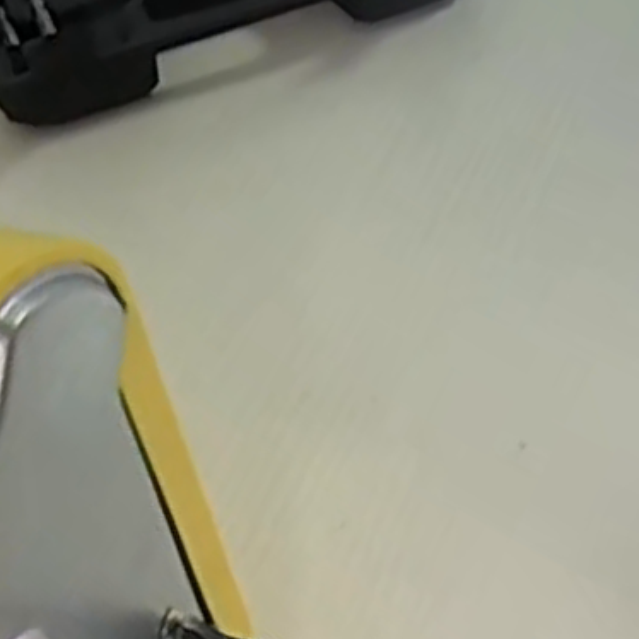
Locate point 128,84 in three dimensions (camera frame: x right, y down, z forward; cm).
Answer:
(-7.5, -9.2, 42.8)

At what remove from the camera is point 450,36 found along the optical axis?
0.462m

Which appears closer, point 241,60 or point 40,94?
point 40,94

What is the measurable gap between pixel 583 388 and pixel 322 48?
0.726ft

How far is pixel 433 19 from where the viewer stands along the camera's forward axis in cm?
45.7

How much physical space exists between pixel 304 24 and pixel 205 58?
0.046 metres

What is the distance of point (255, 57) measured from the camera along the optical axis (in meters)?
0.462

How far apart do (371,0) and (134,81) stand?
10.2cm

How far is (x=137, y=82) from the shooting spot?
0.430 meters

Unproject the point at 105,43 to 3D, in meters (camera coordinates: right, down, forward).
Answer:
(-0.082, -0.106, 0.416)

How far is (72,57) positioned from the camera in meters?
0.415

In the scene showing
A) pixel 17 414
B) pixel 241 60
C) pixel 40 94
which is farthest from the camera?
pixel 241 60

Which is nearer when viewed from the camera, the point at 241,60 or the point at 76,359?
the point at 76,359

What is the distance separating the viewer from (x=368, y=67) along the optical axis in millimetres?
464

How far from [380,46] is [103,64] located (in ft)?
0.384

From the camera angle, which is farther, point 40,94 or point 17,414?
point 40,94

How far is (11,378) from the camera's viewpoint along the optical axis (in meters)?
0.125

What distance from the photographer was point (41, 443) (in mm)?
130

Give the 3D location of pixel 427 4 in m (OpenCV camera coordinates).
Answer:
(0.046, -0.135, 0.459)

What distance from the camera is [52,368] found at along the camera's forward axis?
13.3cm

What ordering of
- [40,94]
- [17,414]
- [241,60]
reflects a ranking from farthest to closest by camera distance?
[241,60]
[40,94]
[17,414]

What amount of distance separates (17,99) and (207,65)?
0.288ft
